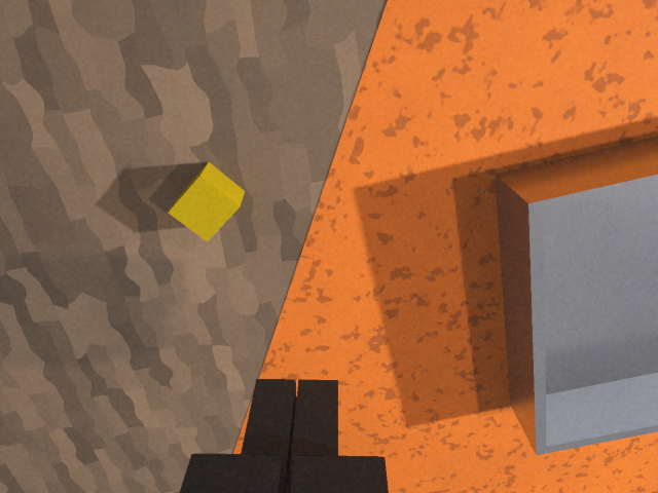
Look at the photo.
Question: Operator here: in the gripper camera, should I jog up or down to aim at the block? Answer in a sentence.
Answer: Go up.

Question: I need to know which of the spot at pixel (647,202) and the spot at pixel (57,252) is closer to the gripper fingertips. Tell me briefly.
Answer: Should be the spot at pixel (57,252).

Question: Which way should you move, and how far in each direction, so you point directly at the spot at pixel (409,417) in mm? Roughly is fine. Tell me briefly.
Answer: 57 mm to the right and 113 mm down.

